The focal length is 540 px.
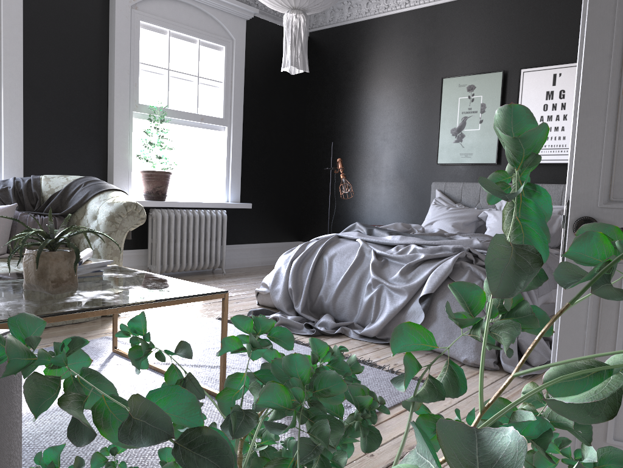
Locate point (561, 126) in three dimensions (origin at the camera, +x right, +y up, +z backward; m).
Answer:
(2.71, 1.28, -5.84)

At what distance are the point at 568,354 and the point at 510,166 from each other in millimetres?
1734

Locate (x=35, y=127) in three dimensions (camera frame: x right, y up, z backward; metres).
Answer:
(-2.76, 1.18, -5.40)

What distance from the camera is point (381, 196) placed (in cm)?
747

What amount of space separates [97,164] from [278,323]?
10.1 feet

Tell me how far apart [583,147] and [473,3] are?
548 cm

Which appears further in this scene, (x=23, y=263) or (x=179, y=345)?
(x=23, y=263)

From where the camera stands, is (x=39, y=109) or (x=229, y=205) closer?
(x=39, y=109)

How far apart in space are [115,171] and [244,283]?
1.89 m

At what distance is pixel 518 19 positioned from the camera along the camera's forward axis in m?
6.15

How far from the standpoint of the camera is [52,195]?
4676 millimetres

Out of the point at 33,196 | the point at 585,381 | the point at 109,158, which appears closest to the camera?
the point at 585,381

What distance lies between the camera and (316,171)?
8.23 meters

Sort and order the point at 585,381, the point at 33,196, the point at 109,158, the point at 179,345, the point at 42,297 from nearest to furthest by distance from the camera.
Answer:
the point at 585,381 → the point at 179,345 → the point at 42,297 → the point at 33,196 → the point at 109,158

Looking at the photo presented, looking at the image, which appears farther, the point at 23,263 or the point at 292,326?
the point at 292,326

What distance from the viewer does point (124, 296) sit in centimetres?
243

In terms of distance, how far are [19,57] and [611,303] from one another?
5376mm

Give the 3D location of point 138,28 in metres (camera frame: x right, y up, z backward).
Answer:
(-1.93, 2.41, -6.01)

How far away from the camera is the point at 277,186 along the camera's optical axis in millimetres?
8016

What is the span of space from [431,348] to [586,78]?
1.72 meters

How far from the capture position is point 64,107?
559 cm

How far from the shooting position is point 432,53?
6.88m

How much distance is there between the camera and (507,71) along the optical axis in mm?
6253
